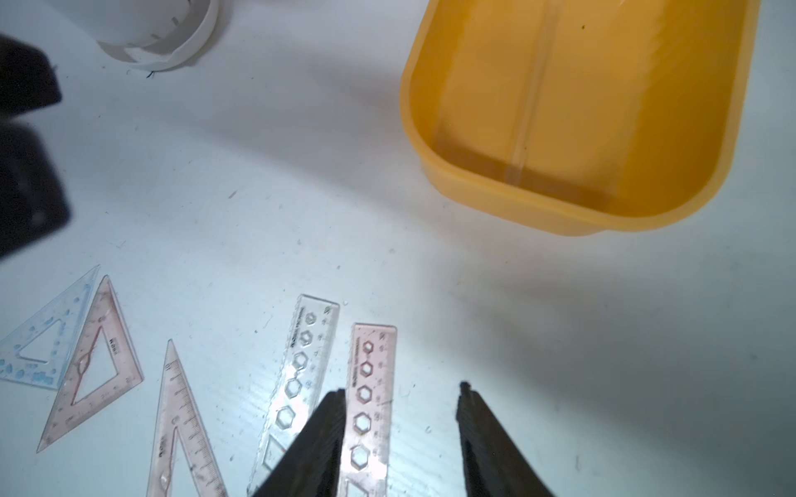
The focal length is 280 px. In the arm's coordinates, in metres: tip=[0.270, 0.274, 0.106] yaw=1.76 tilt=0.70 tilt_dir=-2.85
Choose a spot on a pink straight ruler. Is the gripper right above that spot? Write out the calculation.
Pink straight ruler: pixel (380, 366)
Where the gripper would land: (411, 361)
Error right in the image ≈ -0.021 m
Error up in the image ≈ -0.003 m
Image right, in the arm's axes = (cos(yaw), sin(yaw)) = (cos(1.76), sin(1.76)) = (-0.188, 0.982)
Image up, in the arm's axes = (-sin(yaw), cos(yaw)) = (-0.982, -0.188)
Move = error right × image right + error up × image up = -0.021 × (-0.188, 0.982) + (-0.003) × (-0.982, -0.188) = (0.007, -0.020) m
Goal = tip + move = (0.270, 0.274) + (0.007, -0.020) = (0.277, 0.254) m
Distance to move = √(0.007² + (-0.020)²) = 0.021 m
Lined up (within 0.02 m)? 0.021 ≥ 0.02, so no
